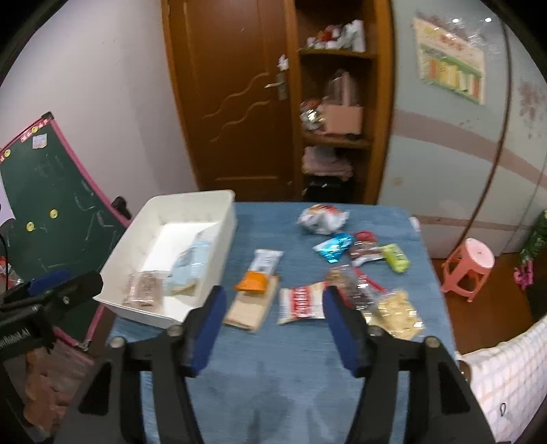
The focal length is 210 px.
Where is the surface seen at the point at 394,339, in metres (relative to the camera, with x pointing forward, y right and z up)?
(0.067, 0.049, -0.042)

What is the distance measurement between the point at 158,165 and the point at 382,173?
1299 millimetres

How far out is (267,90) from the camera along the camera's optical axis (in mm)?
1131

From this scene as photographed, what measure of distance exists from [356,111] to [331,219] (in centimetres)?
68.3

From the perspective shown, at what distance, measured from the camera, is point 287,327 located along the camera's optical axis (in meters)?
0.311

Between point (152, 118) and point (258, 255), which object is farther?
point (152, 118)

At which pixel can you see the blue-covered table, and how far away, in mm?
[273,376], 255 mm

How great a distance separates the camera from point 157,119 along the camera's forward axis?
1.053 metres

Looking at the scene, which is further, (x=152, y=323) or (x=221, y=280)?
(x=221, y=280)

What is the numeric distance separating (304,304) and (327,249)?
0.428 ft

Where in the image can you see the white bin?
(150, 310)

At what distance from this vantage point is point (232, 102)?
3.977 feet

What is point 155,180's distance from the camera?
3.810 feet

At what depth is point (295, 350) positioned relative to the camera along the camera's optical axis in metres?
0.283

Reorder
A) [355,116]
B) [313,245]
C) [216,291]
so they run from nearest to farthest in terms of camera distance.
[216,291]
[313,245]
[355,116]

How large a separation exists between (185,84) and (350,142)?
1.221m

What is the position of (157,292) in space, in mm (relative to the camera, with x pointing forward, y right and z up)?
(350, -227, -111)

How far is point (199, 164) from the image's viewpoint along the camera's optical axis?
1580mm

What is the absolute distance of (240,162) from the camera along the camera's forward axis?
1.543 metres
